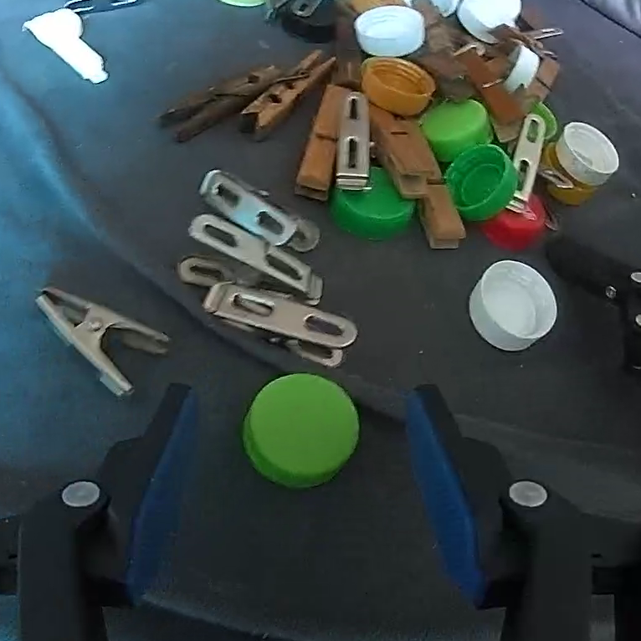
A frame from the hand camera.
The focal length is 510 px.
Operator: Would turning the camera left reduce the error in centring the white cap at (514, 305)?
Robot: no
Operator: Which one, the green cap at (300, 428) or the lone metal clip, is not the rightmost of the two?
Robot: the lone metal clip
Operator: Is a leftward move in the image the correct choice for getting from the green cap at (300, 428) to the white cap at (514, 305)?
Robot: no
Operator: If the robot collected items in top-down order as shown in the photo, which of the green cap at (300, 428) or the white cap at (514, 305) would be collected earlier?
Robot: the white cap
